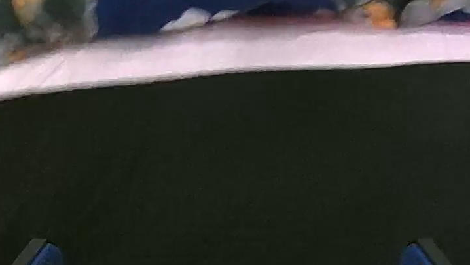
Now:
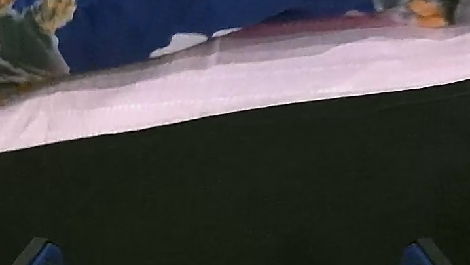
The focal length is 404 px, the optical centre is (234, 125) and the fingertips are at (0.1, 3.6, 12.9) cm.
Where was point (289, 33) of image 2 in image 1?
[271, 21]
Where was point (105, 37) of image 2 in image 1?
[131, 7]
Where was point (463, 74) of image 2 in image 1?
[407, 60]
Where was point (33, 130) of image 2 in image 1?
[56, 79]
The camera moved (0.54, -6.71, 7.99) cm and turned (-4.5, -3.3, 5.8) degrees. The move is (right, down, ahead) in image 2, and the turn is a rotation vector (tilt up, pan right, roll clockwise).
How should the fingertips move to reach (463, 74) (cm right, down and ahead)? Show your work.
Match in image 1: (407, 60)
Lens distortion: significant, but it mostly cancels in the depth
Corrected for the turn = (407, 60) rotated by (4.5, 3.3, -5.8) degrees = (429, 6)
Parallax in y = 6 − 74 = -68 px
Pixels from centre = 6 − 125 = -119 px
Depth = (focal length × move down − pixels from centre × move ahead) ÷ parallax = (404 × (-6.71) − (-119) × 7.99) ÷ (-68) = (-2710.84 − (-950.81)) ÷ (-68) = -1760.03 ÷ (-68) = 25.9 cm
Right of the camera ≈ 16.7 cm
Down from the camera ≈ -3.7 cm
Offset = (right, down, depth) − fingertips = (16.7, -3.7, 25.9) − (0.1, 3.6, 12.9) = (16.6, -7.3, 13.0) cm
Would the fingertips close on that exact spot? no
